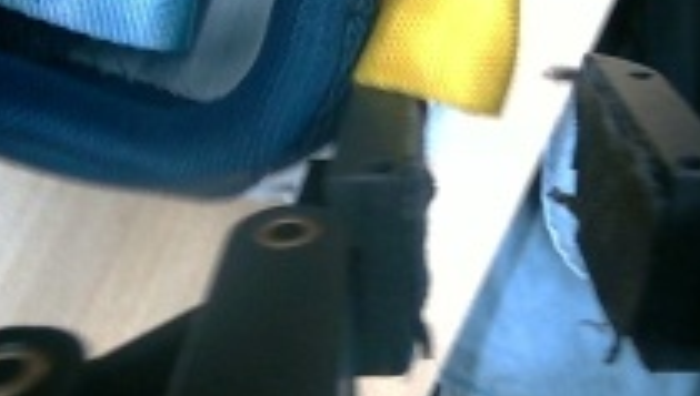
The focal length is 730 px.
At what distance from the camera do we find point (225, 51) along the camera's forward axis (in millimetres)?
188

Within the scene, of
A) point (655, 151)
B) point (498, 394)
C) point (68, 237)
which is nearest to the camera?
point (655, 151)

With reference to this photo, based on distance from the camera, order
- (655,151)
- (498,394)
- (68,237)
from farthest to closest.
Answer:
1. (498,394)
2. (68,237)
3. (655,151)

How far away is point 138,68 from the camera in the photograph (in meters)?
0.183

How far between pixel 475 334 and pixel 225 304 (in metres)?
0.235

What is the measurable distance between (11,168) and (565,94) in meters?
0.144

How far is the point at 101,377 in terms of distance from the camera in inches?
2.81

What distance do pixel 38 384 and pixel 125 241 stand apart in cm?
13.4

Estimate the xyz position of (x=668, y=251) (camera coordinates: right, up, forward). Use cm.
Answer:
(3.7, -0.6, 8.1)

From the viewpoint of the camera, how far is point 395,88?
0.124m

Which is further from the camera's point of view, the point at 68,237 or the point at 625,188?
the point at 68,237

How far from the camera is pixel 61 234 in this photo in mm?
193

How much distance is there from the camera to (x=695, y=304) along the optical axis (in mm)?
83

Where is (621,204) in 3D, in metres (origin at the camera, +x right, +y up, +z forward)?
(0.035, -0.001, 0.090)

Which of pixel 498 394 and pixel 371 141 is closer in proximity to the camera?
pixel 371 141

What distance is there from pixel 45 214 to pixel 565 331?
192 mm

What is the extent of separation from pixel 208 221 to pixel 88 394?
0.423 feet

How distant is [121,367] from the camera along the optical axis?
0.240 feet

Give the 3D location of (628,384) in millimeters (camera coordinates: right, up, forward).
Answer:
(116, -78, 296)

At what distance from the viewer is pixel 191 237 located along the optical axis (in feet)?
0.642

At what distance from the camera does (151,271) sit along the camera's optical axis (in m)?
0.196

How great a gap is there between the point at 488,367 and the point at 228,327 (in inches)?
9.89

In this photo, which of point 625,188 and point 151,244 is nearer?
point 625,188
